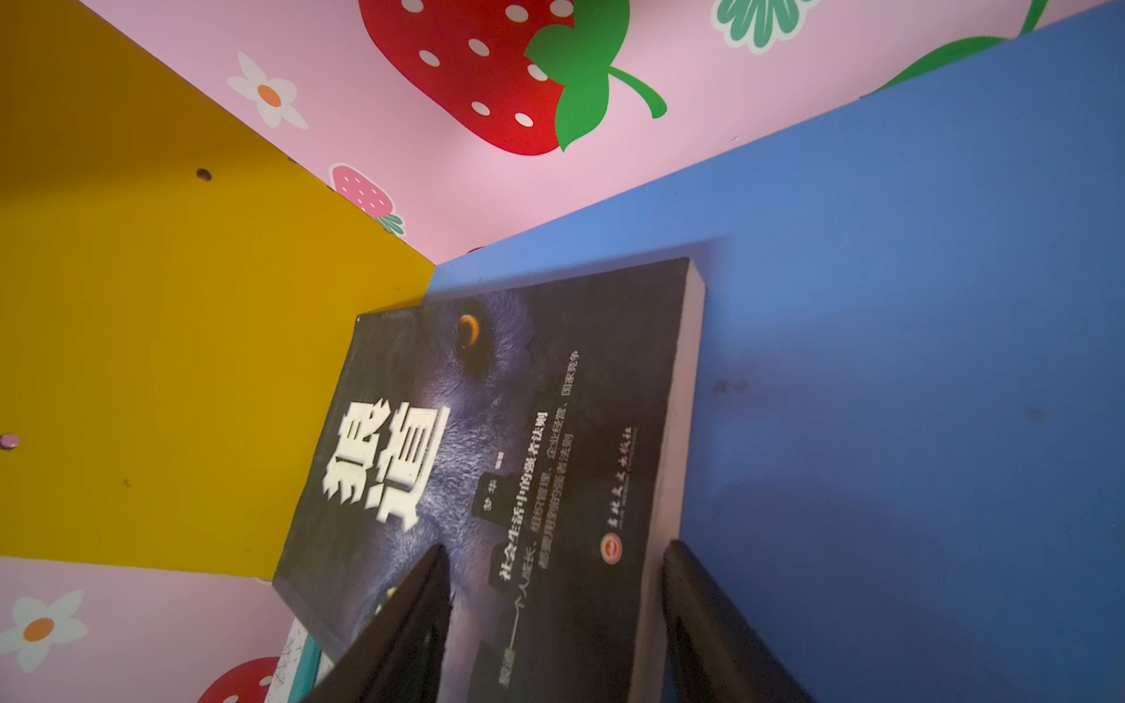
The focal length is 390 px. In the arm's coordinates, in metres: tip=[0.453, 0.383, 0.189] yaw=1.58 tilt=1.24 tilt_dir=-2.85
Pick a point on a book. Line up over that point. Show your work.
Book: pixel (501, 445)
Spot straight below the gripper: (576, 574)
Error right in the picture ≈ -0.028 m
Error up in the picture ≈ 0.040 m
Picture right, in the arm's axes = (cos(yaw), sin(yaw)) = (cos(1.58), sin(1.58)) = (-0.009, 1.000)
Picture up, in the arm's axes = (-sin(yaw), cos(yaw)) = (-1.000, -0.009)
Move = error right · picture right + error up · picture up = -0.028 · (-0.009, 1.000) + 0.040 · (-1.000, -0.009) = (-0.040, -0.028) m
Goal = tip + move = (0.453, 0.383) + (-0.040, -0.028) = (0.413, 0.355) m
Length of the move = √((-0.040)² + (-0.028)²) = 0.049 m
Lined up to begin with (within 0.02 m)? 0.049 ≥ 0.02, so no
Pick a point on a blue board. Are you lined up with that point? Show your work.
Blue board: pixel (904, 504)
Spot straight below the gripper: (576, 574)
Error right in the picture ≈ 0.071 m
Error up in the picture ≈ 0.006 m
Picture right, in the arm's axes = (cos(yaw), sin(yaw)) = (cos(1.58), sin(1.58)) = (-0.009, 1.000)
Picture up, in the arm's axes = (-sin(yaw), cos(yaw)) = (-1.000, -0.009)
Move = error right · picture right + error up · picture up = 0.071 · (-0.009, 1.000) + 0.006 · (-1.000, -0.009) = (-0.007, 0.071) m
Goal = tip + move = (0.453, 0.383) + (-0.007, 0.071) = (0.446, 0.454) m
Length of the move = √((-0.007)² + 0.071²) = 0.071 m
Lined up (within 0.02 m)? 0.071 ≥ 0.02, so no
